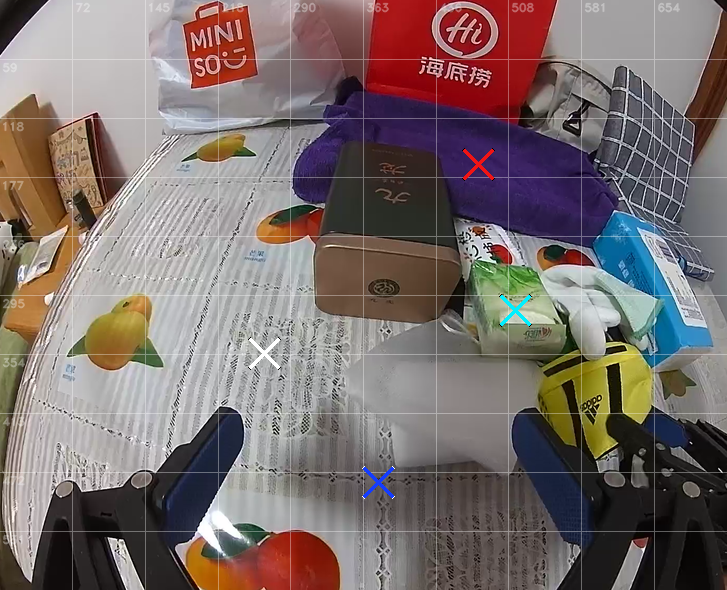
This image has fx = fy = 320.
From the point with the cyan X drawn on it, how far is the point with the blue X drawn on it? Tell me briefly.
Approximately 13.2cm.

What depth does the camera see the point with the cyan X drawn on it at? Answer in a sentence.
I'd say 18.9cm.

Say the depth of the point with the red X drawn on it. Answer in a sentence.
The camera is 34.7cm from the point with the red X drawn on it.

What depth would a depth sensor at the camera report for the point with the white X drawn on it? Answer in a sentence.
It's roughly 18.8cm from the lens.

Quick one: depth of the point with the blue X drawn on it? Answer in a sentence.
The point with the blue X drawn on it sits about 14.9cm away.

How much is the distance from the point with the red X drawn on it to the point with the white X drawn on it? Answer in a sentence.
I get 31.8cm.

